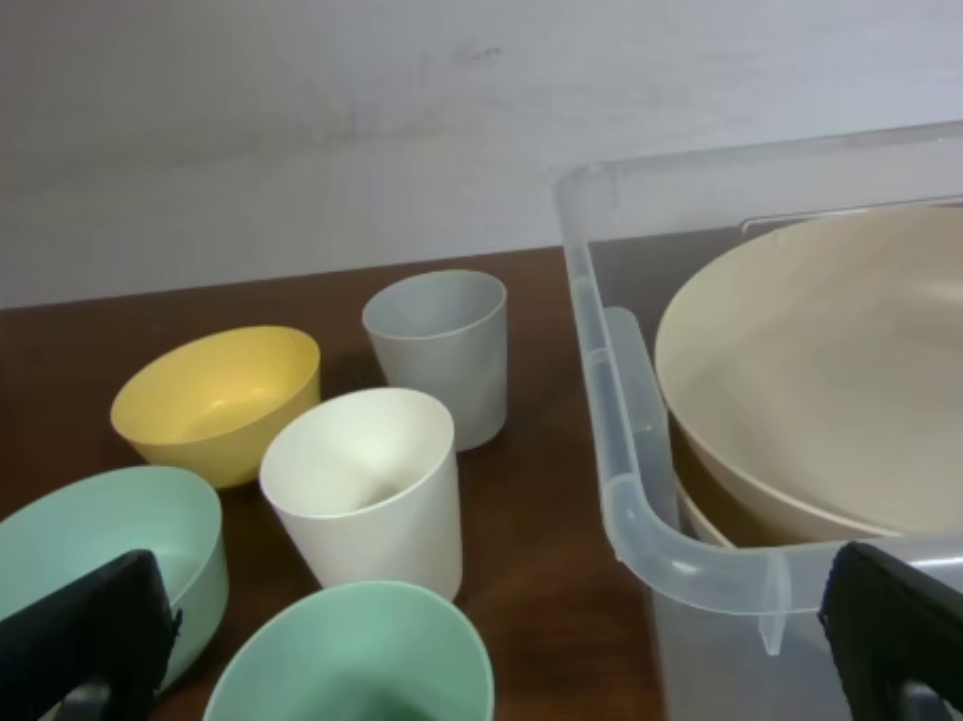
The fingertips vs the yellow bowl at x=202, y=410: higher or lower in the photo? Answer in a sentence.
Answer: In the photo, the fingertips appear lower than the yellow bowl at x=202, y=410.
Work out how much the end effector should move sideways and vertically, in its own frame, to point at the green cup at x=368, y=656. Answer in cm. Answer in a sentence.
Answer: To center the green cup at x=368, y=656 on the tool axis, the gripper moves 4.2 centimetres to the left and 11.1 centimetres down.
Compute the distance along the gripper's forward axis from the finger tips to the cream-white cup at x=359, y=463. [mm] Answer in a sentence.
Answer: For the fingertips to be even with the cream-white cup at x=359, y=463, the arm must advance 182 millimetres.
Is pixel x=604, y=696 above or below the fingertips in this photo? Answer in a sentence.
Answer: In the photo, pixel x=604, y=696 is below the fingertips.
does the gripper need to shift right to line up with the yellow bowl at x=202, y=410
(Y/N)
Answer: N.
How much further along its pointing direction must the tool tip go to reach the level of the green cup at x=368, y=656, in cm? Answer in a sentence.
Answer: The axial distance from the jaws to the green cup at x=368, y=656 is 7.8 centimetres.
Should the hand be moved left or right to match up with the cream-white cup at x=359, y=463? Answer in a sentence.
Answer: Compared with the jaws, the cream-white cup at x=359, y=463 is off to the left.
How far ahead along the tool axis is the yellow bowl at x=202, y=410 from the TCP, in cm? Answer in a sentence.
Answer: Looking down the gripper's axis, the fingertips are behind the yellow bowl at x=202, y=410 by 30.7 centimetres.
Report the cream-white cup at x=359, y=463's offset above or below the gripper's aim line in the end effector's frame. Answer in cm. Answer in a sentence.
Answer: For the arm to point straight at the cream-white cup at x=359, y=463, its up/down shift in gripper coordinates is 11.3 centimetres down.
